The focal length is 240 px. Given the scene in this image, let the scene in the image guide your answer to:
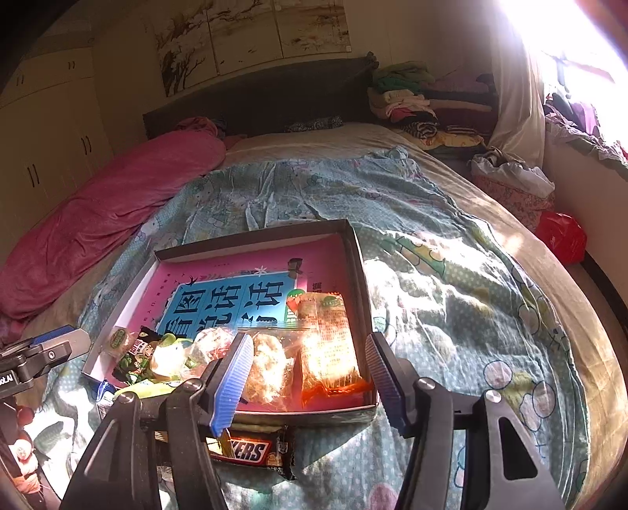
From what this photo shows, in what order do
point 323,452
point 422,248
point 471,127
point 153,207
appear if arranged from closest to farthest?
point 323,452 → point 422,248 → point 153,207 → point 471,127

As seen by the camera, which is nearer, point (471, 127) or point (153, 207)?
point (153, 207)

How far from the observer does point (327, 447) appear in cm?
13.5

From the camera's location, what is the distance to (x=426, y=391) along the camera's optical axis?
0.224ft

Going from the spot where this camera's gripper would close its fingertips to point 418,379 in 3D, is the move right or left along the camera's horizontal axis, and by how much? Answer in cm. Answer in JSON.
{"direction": "right", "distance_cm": 3.8}

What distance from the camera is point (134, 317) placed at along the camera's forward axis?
258mm

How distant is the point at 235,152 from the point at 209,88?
1180mm

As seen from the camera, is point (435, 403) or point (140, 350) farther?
point (140, 350)

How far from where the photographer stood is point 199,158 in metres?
0.82

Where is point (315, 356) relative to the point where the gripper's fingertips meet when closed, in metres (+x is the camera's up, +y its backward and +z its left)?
(-0.019, -0.027, -0.001)

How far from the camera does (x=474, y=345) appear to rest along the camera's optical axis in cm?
17.9

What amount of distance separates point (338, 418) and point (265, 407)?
5.0 cm

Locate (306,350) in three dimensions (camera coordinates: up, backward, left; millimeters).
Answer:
(-52, -161, 3)

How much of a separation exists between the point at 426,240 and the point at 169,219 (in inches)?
22.41

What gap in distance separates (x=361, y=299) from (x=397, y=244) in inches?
4.38

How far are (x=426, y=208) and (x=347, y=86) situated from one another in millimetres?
1740

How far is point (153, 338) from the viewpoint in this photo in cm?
20.7

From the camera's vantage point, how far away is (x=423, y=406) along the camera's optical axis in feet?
0.21

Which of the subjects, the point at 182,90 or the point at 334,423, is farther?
the point at 182,90

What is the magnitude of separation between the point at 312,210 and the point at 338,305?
26.2cm

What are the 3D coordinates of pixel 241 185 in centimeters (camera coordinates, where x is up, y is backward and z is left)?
(22.2, -55.4, 17.3)

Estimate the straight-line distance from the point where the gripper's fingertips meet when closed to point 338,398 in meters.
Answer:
0.05

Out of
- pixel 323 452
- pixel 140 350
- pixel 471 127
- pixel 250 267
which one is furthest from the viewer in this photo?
pixel 471 127

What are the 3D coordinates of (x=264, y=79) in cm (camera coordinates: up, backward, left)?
(161.4, -147.7, 38.9)

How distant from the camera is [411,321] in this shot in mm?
199

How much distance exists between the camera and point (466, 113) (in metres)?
1.07

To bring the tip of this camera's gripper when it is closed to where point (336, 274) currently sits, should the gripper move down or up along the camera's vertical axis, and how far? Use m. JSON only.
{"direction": "up", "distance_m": 0.037}
